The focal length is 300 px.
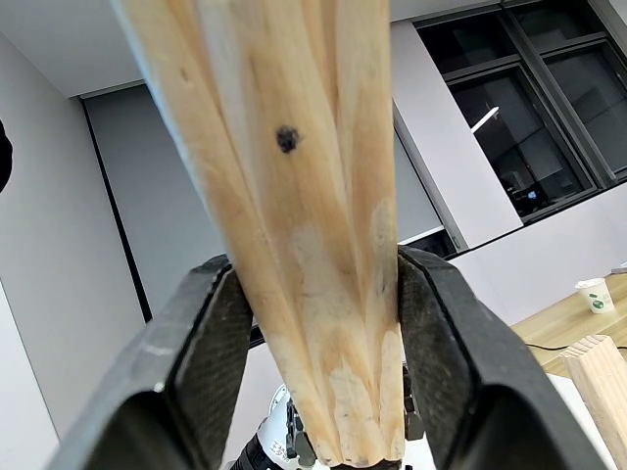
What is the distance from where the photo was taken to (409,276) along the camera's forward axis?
7.8 centimetres

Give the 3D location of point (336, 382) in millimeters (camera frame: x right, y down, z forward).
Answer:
(6, 44, 97)

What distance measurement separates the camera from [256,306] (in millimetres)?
80

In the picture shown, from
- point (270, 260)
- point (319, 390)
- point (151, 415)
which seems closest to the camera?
point (151, 415)

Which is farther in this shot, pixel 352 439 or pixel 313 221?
pixel 352 439

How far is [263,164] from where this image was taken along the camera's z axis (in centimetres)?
6.4

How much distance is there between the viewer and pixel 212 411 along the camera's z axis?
0.211 ft

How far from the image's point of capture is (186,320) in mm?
61

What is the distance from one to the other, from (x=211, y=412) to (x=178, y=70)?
0.233 feet

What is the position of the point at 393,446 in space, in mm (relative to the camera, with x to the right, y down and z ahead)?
(30, 80, 119)

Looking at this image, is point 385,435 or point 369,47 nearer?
point 369,47

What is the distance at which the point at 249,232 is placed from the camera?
0.230 feet

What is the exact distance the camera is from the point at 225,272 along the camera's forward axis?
0.075 metres

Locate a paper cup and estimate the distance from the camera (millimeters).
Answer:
(596,295), 843 millimeters

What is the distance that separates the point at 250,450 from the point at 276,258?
0.993 feet

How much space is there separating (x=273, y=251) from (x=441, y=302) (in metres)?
0.040

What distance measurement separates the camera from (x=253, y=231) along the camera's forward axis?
70 mm
